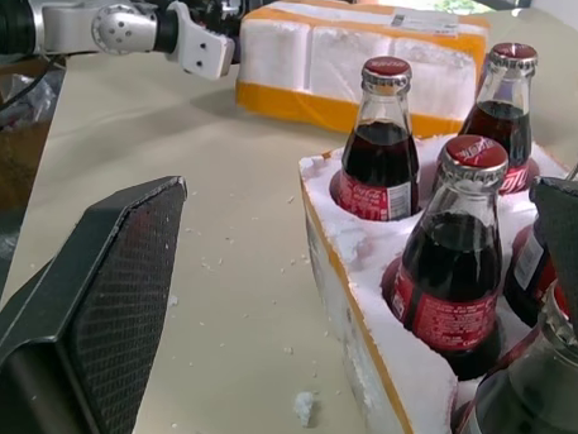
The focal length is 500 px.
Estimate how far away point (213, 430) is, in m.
0.297
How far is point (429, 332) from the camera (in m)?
0.236
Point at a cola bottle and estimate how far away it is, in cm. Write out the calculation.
Position in the image: (440, 292)
Endpoints: (402, 255), (501, 258)
Apparent size = √((501 - 402)² + (258 - 255)²) = 99 px
Actual size ≈ 4.4 cm
Depth = focal length · actual size / apparent size = 500 · 4.4 / 99 = 22.2 cm
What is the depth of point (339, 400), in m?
0.309
